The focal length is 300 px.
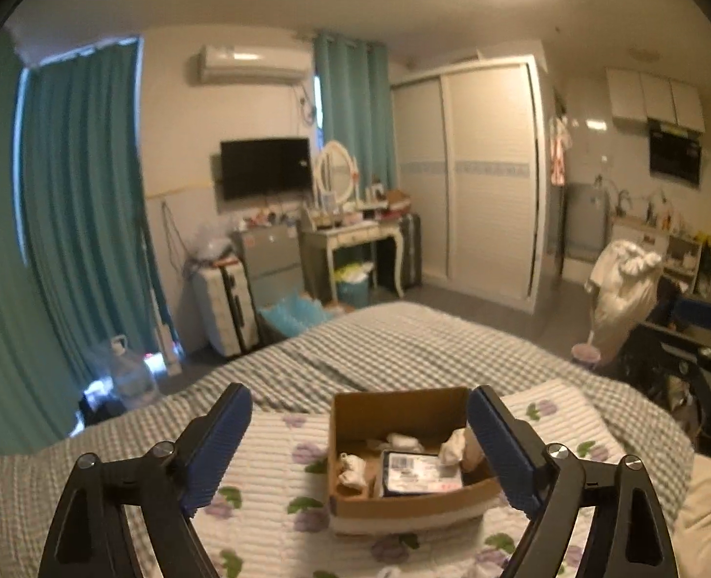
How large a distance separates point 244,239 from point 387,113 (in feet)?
6.386

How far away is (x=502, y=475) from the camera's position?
7.4cm

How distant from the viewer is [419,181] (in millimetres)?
2701

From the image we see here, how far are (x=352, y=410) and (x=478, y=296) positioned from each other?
2.389 metres

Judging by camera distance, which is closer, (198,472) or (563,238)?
(198,472)

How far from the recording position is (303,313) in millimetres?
1687

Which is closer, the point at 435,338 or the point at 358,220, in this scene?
the point at 435,338

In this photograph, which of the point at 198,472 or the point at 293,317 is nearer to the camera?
the point at 198,472

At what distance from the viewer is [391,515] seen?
262 millimetres

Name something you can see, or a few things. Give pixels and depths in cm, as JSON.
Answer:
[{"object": "paler roll", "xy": [455, 446], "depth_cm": 34.6}, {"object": "flat packet", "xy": [420, 474], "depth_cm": 33.4}, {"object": "box", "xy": [408, 507], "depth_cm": 25.7}, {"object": "quilt", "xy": [262, 477], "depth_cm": 37.3}, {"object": "small white sock", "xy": [353, 466], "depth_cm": 39.0}]

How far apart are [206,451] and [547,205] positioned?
8.248 ft

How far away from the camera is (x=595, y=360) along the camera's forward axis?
62.6 centimetres

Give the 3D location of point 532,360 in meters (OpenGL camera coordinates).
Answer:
(0.406, -0.157, -0.590)

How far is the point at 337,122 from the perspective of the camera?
2320 millimetres

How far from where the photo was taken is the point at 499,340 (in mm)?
673

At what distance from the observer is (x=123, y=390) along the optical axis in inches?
46.07

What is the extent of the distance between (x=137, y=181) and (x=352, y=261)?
185.5cm

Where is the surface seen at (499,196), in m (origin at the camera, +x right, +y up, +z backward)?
(1.135, 0.744, -2.125)
